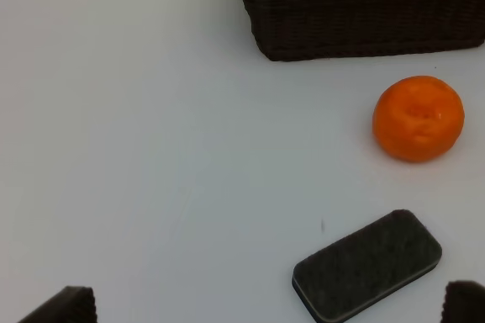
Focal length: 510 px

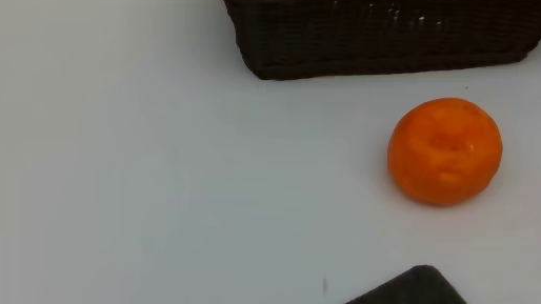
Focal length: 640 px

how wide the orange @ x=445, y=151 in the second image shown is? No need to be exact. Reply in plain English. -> 7 centimeters, roughly.
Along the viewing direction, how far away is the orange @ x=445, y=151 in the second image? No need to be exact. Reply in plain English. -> Its depth is about 42 centimeters.
